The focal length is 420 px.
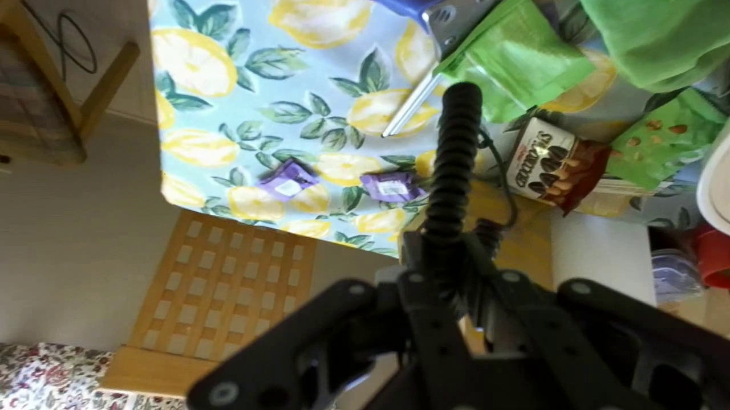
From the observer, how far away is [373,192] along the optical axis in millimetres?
512

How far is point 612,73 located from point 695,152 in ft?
0.401

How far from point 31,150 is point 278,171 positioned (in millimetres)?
771

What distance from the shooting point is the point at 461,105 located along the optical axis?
0.498 feet

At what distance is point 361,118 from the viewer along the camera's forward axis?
0.421 meters

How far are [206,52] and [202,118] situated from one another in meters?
0.087

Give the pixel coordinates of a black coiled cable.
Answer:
(454, 164)

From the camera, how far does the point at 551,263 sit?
48.1 cm

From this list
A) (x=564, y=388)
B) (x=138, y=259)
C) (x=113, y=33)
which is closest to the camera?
(x=564, y=388)

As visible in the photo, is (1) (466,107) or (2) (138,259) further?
(2) (138,259)

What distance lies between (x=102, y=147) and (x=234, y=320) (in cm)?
79.1

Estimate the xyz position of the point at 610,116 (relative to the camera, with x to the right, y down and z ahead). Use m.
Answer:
(0.223, -0.082, 0.383)

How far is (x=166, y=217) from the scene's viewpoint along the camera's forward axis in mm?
1278

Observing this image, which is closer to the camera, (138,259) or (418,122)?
(418,122)

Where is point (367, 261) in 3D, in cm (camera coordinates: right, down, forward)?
(0.3, 15.8, 120.6)

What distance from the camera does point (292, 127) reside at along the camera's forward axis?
17.38 inches

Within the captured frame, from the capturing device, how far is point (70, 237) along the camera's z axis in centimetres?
115.1

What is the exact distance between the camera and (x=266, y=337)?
98mm
